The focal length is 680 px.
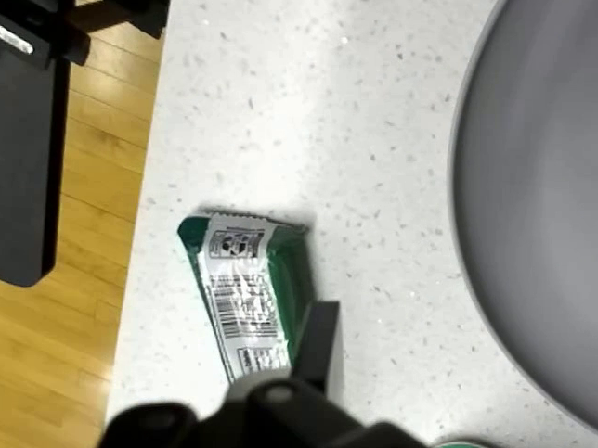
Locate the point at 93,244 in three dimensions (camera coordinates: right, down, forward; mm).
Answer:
(-414, 44, 1470)

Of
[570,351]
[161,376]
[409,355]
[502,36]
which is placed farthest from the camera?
[161,376]

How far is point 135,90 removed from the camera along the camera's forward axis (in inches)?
50.88

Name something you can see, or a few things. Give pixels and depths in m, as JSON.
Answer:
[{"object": "green wrapped bar", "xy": [241, 292], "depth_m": 0.300}]

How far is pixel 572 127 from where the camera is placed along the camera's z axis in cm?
24.2

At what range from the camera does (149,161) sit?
1.029 feet

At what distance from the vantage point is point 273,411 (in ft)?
0.366

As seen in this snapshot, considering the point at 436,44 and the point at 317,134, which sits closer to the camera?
the point at 436,44

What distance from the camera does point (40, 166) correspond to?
16.91 inches

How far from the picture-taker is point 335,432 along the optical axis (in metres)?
0.100

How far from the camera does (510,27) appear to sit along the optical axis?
236 mm

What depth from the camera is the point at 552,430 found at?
11.93 inches

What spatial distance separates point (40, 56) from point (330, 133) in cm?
16.5

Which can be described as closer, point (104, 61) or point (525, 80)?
point (525, 80)

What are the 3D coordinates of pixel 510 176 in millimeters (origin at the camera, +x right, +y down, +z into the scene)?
(82, -19, 258)

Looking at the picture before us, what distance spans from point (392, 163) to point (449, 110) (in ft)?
0.106

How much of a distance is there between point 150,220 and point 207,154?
0.048 metres
